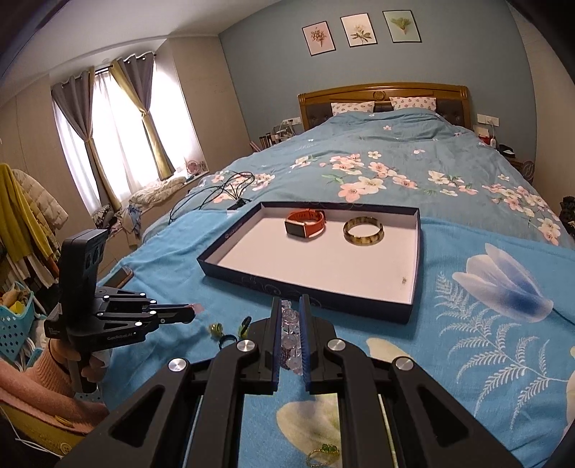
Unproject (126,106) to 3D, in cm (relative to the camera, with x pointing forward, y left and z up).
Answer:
(160.2, 185.8, 163.0)

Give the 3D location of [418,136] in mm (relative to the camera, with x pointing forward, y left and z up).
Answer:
(1193, -903, 779)

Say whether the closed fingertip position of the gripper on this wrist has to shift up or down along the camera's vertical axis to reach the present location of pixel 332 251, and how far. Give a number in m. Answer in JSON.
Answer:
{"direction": "up", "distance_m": 0.034}

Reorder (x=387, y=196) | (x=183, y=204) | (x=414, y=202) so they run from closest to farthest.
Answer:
(x=414, y=202) → (x=387, y=196) → (x=183, y=204)

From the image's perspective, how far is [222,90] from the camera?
7.396 ft

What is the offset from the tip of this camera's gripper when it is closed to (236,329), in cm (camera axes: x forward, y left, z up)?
(10.9, 6.2, -5.6)

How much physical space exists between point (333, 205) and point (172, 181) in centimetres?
231.4

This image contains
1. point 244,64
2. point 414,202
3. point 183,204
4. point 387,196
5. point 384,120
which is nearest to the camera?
point 414,202

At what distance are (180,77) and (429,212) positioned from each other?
2779 mm

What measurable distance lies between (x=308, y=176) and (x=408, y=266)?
51.4 centimetres

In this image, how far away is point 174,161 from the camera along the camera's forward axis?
7.616 feet

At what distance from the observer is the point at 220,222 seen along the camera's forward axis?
472 millimetres

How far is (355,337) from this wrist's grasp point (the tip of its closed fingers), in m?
0.105

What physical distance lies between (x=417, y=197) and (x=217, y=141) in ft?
8.471

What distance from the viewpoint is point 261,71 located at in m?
2.069

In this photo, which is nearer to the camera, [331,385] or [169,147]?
[331,385]

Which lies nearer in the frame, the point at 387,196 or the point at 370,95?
the point at 387,196

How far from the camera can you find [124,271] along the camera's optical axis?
1.337 ft

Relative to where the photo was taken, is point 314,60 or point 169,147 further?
point 169,147

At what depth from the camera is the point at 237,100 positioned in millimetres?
2493

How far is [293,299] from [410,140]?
1.382 m

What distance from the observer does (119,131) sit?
5.449 ft

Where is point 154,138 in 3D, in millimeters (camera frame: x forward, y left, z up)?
(1989, 1568, 1293)

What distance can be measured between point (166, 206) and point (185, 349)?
2.229 meters

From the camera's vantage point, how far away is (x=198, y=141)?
221.1cm

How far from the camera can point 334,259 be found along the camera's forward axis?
29.5cm

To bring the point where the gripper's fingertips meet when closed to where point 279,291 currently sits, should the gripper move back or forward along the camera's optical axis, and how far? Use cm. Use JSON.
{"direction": "forward", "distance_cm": 12.5}
